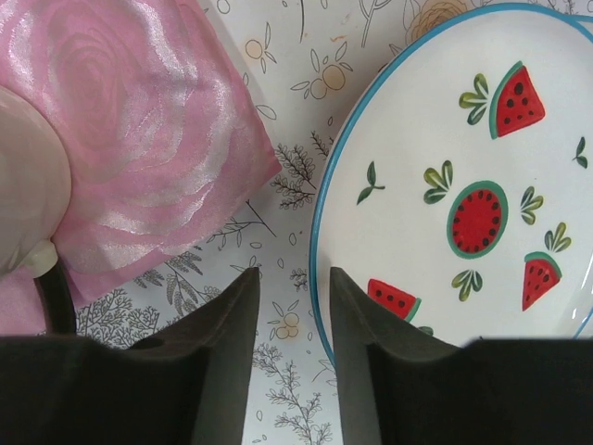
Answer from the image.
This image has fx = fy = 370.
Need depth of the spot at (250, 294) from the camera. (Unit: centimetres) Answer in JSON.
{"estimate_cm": 11.9}
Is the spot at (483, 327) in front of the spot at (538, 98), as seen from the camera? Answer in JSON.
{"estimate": false}
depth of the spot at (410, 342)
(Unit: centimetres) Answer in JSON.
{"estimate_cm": 7.2}
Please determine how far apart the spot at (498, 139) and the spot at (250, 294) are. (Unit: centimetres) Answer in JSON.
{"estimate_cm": 15.1}
